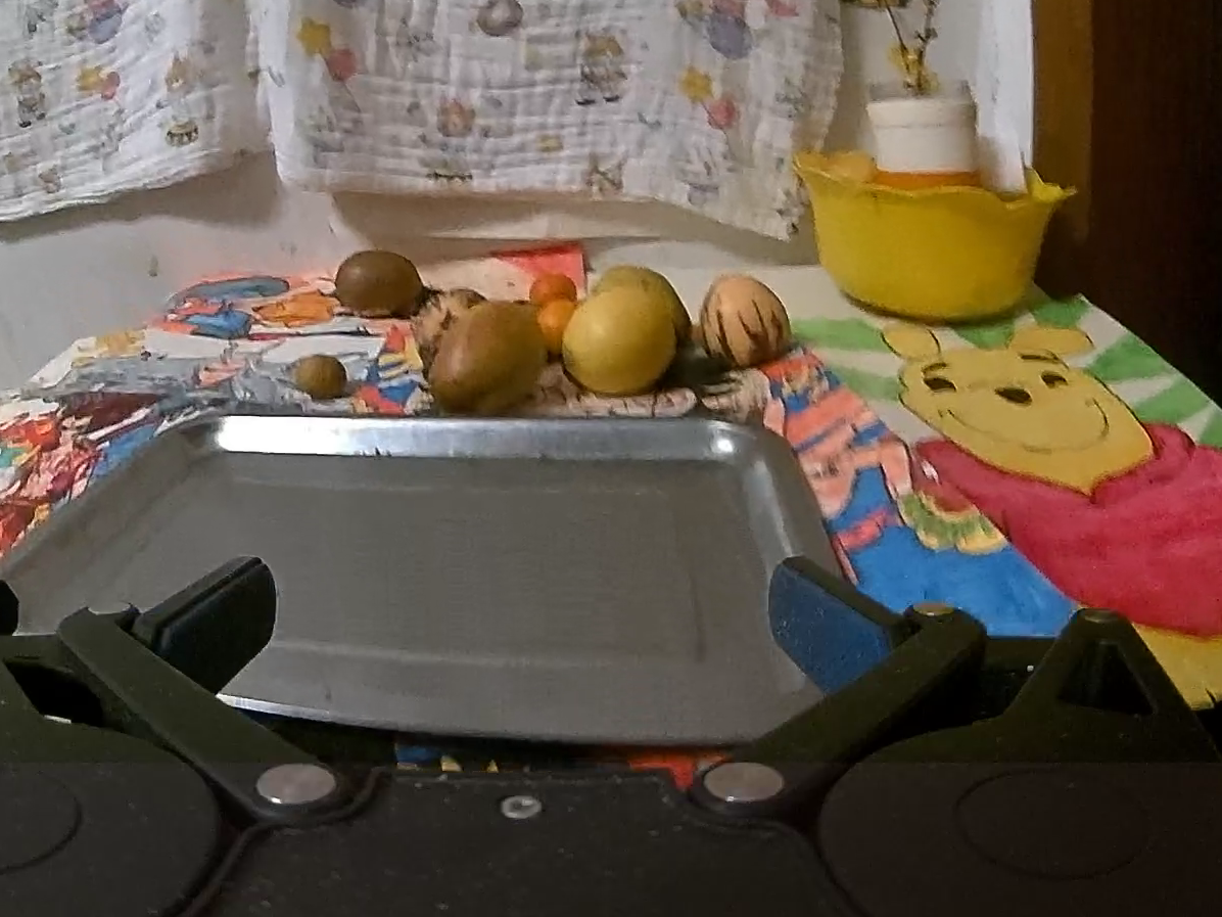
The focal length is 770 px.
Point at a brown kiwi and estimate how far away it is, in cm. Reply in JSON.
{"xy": [378, 281], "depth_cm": 56.1}
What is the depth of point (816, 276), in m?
0.602
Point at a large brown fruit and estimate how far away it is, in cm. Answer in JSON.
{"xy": [485, 358], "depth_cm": 38.9}
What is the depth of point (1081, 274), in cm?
47.6
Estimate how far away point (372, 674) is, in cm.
22.2
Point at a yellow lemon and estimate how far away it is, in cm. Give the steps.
Pixel: (618, 340)
Opposite edges: (563, 341), (677, 341)
Apparent size = 677 − 563 = 114 px
Actual size ≈ 6.1 cm
Depth = focal length × actual size ÷ apparent size = 770 × 6.1 ÷ 114 = 41.2 cm
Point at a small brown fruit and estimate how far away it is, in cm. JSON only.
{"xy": [320, 376], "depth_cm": 43.0}
